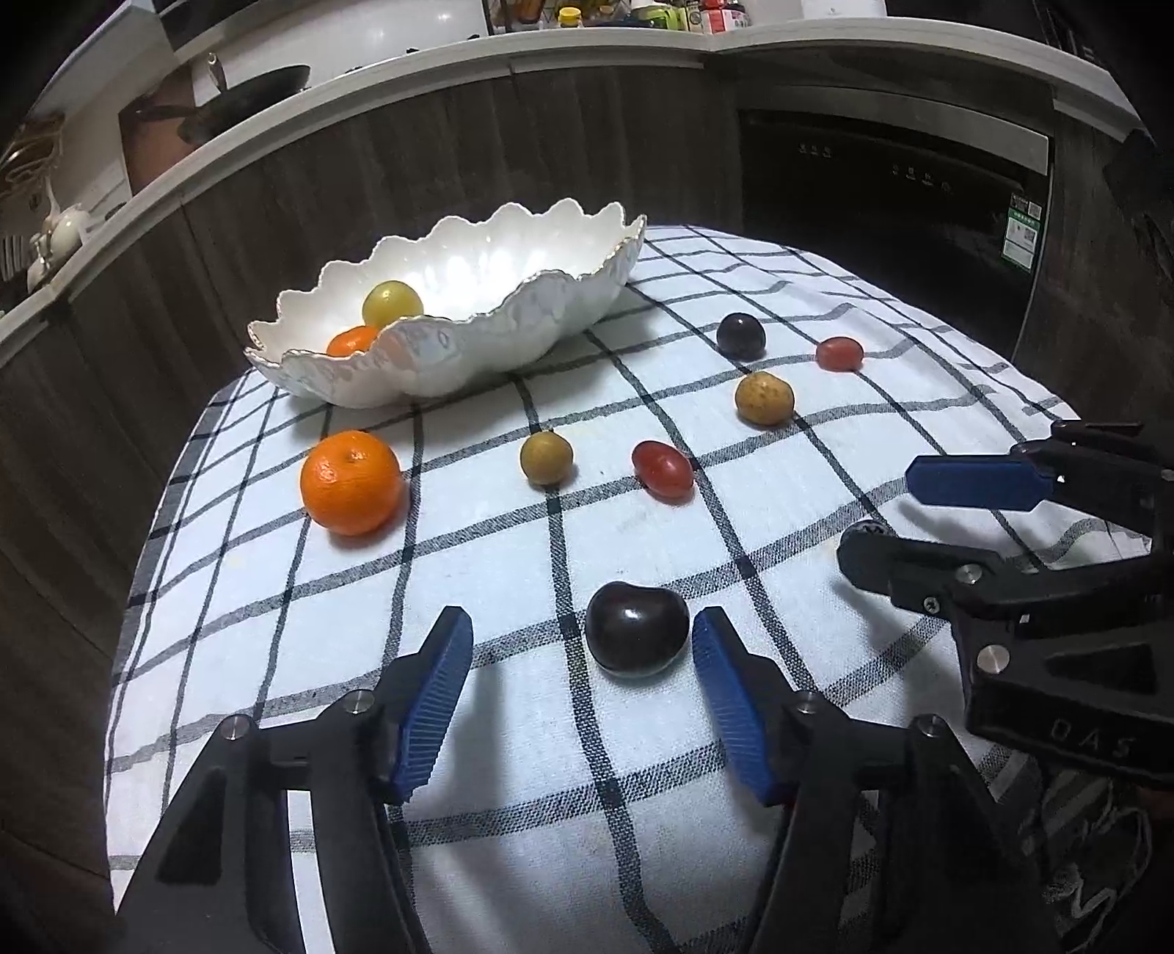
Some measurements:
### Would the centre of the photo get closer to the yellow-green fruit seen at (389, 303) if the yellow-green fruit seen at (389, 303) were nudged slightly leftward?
no

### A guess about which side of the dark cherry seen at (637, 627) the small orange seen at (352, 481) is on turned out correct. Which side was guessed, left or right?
left

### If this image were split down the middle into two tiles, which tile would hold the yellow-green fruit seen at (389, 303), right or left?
left

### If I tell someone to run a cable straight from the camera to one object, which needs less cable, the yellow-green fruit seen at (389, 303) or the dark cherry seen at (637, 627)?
the dark cherry

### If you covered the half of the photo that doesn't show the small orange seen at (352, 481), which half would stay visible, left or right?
left

